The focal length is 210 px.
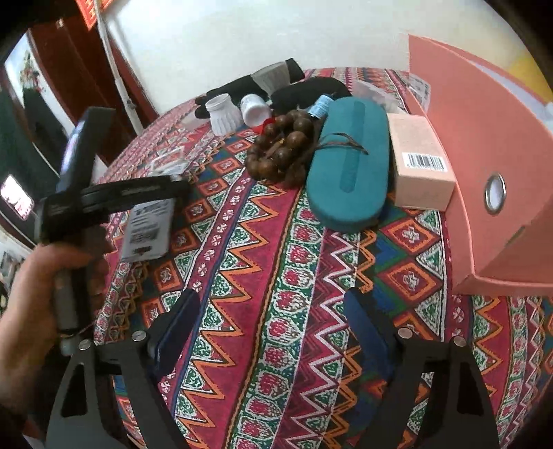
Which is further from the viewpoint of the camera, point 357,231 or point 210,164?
point 210,164

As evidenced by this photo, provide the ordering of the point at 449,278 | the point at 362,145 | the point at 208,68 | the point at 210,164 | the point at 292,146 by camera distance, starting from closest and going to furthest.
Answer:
the point at 449,278, the point at 362,145, the point at 292,146, the point at 210,164, the point at 208,68

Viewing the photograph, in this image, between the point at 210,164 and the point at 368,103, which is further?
the point at 210,164

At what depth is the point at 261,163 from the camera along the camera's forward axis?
0.21 m

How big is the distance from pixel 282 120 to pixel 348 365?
25.3 cm

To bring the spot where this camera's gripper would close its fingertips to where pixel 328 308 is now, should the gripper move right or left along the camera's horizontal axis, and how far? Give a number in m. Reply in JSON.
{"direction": "right", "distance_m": 0.037}

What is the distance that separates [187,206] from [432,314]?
0.27 m

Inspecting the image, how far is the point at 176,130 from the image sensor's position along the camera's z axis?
17.29 inches

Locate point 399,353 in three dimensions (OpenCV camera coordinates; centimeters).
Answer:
(4.8, 4.5, 6.1)

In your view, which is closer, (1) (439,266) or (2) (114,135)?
(1) (439,266)

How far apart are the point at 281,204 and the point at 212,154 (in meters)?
0.17

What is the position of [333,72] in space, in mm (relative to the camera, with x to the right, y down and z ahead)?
(155, -421, 418)

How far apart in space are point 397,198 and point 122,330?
0.979ft

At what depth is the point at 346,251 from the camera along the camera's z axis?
0.513 ft

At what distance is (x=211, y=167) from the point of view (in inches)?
10.85

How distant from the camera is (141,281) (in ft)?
0.65

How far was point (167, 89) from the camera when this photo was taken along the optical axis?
0.70m

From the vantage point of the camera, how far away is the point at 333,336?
12.5 centimetres

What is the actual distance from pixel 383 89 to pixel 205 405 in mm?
528

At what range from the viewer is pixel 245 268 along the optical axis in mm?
172

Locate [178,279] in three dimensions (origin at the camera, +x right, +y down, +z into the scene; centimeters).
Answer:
(-9.0, 4.3, 18.6)

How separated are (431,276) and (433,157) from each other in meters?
0.10

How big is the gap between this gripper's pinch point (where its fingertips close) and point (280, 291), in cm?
2.6

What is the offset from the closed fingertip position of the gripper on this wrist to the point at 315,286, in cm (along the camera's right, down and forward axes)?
(2.9, 0.0, 1.9)

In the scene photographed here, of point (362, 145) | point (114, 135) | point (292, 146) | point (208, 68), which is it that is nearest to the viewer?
point (362, 145)

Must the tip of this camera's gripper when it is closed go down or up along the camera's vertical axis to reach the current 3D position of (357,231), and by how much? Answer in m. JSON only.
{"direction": "up", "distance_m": 0.039}

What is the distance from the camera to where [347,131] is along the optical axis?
0.17 m
